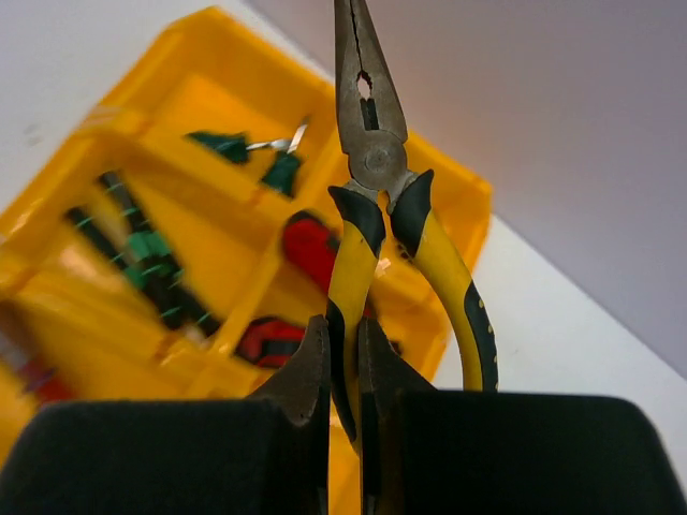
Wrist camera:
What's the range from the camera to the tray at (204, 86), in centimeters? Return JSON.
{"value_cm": 38.2}
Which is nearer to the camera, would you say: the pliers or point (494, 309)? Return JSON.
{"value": "pliers"}
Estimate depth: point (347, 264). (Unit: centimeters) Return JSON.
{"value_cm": 13.7}
